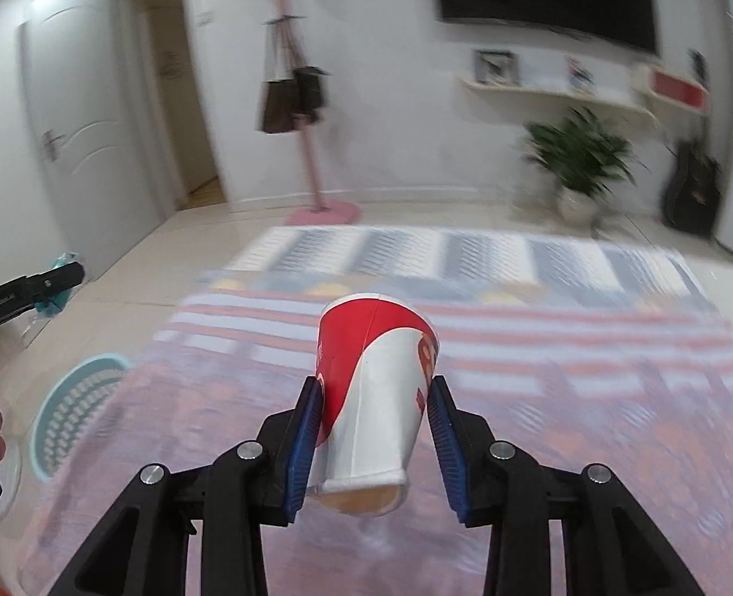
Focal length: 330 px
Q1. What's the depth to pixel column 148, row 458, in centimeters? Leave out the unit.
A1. 22.9

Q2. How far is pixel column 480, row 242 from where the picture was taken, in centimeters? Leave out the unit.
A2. 45.8

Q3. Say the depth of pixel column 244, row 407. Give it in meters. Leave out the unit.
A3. 0.273

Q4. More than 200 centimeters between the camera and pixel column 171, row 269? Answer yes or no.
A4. no

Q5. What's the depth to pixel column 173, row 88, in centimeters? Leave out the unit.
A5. 226.1

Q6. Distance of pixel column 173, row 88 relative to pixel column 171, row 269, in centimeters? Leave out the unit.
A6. 213.6

